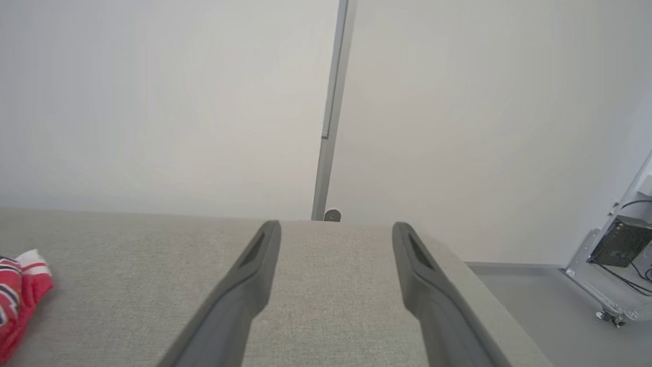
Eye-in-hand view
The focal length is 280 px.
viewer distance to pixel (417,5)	21 inches
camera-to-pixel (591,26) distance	23 inches
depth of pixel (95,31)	18 inches
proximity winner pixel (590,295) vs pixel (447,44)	pixel (447,44)
